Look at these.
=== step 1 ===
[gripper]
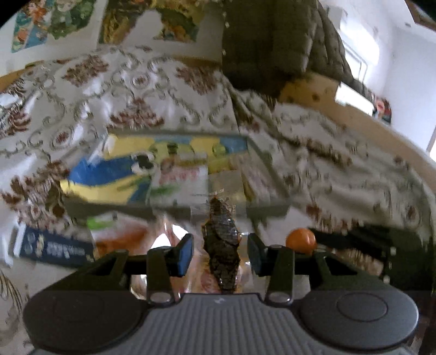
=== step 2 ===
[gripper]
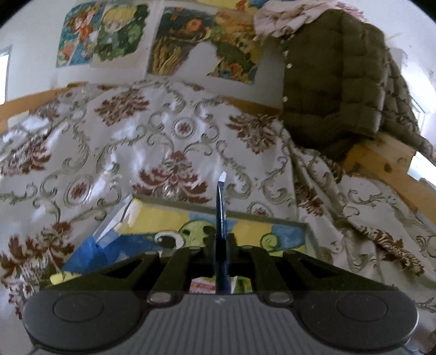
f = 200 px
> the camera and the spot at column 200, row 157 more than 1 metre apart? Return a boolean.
False
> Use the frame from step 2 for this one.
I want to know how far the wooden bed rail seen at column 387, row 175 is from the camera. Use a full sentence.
Measured from the camera, the wooden bed rail seen at column 387, row 175 is 0.408 metres away.
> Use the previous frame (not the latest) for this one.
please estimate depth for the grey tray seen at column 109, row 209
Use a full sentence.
The distance from the camera to the grey tray seen at column 109, row 209 is 0.231 metres.
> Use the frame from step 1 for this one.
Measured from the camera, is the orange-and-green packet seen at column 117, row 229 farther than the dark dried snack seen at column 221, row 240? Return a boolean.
True
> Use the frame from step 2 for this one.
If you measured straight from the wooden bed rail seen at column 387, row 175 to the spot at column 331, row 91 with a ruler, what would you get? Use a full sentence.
The straight-line distance between the wooden bed rail seen at column 387, row 175 and the spot at column 331, row 91 is 0.333 metres.
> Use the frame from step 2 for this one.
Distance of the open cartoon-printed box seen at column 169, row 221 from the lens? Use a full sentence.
In camera coordinates, the open cartoon-printed box seen at column 169, row 221 has a depth of 0.350 metres.
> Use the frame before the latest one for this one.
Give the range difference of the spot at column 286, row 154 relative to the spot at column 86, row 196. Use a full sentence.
The spot at column 286, row 154 sits deeper in the scene than the spot at column 86, row 196, by 0.209 metres.
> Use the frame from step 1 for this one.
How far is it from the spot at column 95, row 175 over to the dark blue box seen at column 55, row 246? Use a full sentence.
The vector from the spot at column 95, row 175 to the dark blue box seen at column 55, row 246 has a length of 0.168 metres.
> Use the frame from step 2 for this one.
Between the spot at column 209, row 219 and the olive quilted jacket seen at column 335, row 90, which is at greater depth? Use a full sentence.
As for the spot at column 209, row 219 and the olive quilted jacket seen at column 335, row 90, the farther away is the olive quilted jacket seen at column 335, row 90.
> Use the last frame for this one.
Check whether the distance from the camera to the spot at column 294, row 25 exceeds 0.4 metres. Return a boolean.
True
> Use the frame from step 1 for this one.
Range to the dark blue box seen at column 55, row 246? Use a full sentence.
Measured from the camera, the dark blue box seen at column 55, row 246 is 0.169 metres away.
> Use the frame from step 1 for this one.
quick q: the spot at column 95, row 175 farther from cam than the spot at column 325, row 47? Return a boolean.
False
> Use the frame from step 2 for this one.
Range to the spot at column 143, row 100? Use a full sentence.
In camera coordinates, the spot at column 143, row 100 has a depth of 0.509 metres.
